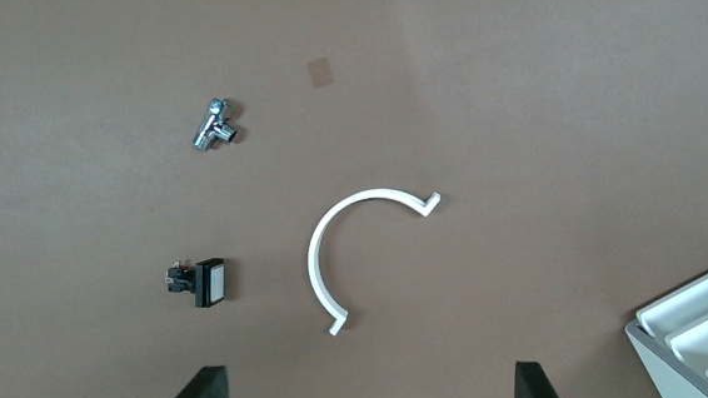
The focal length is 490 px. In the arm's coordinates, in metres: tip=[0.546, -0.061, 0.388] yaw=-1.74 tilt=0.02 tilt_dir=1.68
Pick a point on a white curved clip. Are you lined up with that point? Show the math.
White curved clip: at (420, 207)
Spot straight below the gripper: (401, 213)
Offset right in the picture ≈ 0.023 m
Offset up in the picture ≈ 0.009 m
Picture right, in the arm's axes = (cos(yaw), sin(yaw)) = (cos(-1.74), sin(-1.74)) = (-0.168, -0.986)
Picture up, in the arm's axes = (-sin(yaw), cos(yaw)) = (0.986, -0.168)
Move = offset right × picture right + offset up × picture up = 0.023 × (-0.168, -0.986) + 0.009 × (0.986, -0.168) = (0.005, -0.024) m
Goal = tip + move = (0.546, -0.061) + (0.005, -0.024) = (0.551, -0.085) m
Length of the move = √(0.005² + (-0.024)²) = 0.025 m
Lined up (within 0.02 m)? 0.025 ≥ 0.02, so no
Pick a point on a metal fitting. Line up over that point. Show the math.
Metal fitting: at (215, 128)
Spot straight below the gripper: (401, 213)
Offset right in the picture ≈ -0.203 m
Offset up in the picture ≈ 0.099 m
Picture right, in the arm's axes = (cos(yaw), sin(yaw)) = (cos(-1.74), sin(-1.74)) = (-0.168, -0.986)
Picture up, in the arm's axes = (-sin(yaw), cos(yaw)) = (0.986, -0.168)
Move = offset right × picture right + offset up × picture up = -0.203 × (-0.168, -0.986) + 0.099 × (0.986, -0.168) = (0.132, 0.184) m
Goal = tip + move = (0.546, -0.061) + (0.132, 0.184) = (0.678, 0.123) m
Length of the move = √(0.132² + 0.184²) = 0.226 m
Lined up before the move (within 0.02 m)? 0.226 ≥ 0.02, so no
